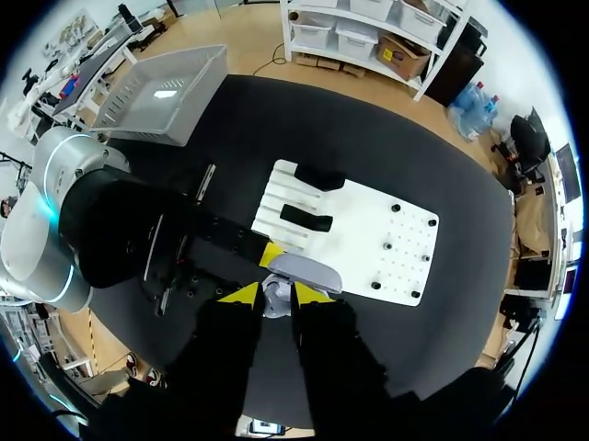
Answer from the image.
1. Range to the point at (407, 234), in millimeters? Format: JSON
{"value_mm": 259}
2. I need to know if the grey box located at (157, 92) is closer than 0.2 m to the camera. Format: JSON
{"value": false}
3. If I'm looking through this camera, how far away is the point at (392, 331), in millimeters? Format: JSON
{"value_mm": 237}
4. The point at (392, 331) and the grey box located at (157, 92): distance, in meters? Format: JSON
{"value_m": 0.735}
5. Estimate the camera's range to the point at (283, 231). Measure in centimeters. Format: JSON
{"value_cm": 27.1}
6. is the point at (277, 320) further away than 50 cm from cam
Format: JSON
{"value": false}
